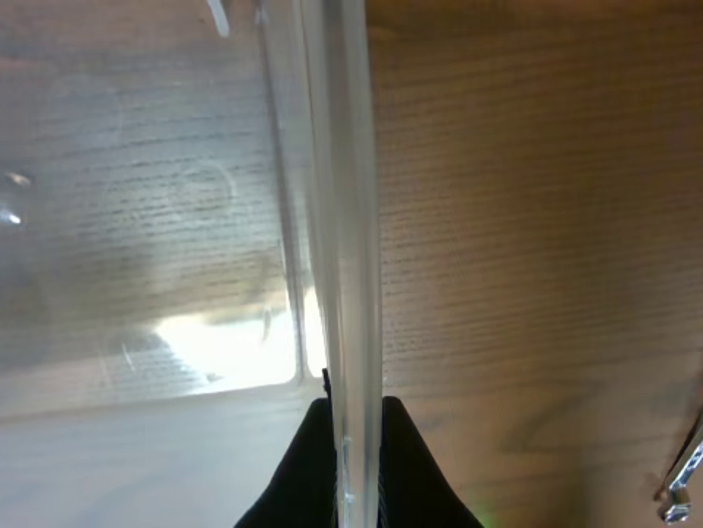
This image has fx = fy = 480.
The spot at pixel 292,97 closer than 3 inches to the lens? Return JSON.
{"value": false}
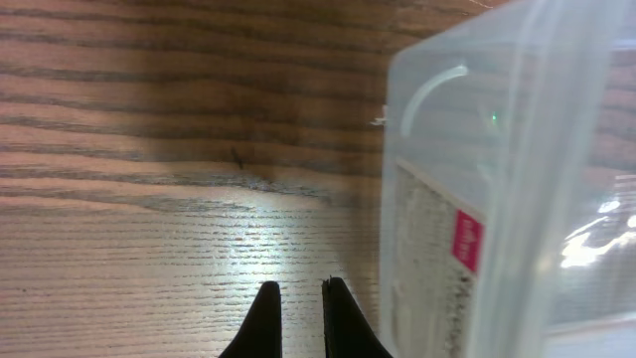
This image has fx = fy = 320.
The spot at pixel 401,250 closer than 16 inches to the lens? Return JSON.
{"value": true}
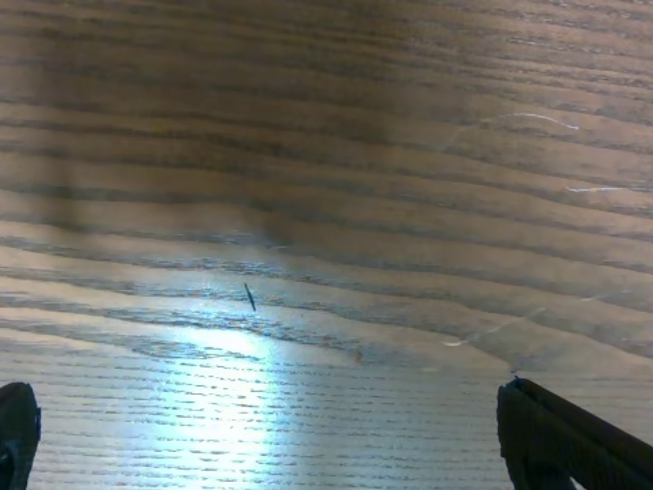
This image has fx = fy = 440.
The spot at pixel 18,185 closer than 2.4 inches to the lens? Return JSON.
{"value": false}
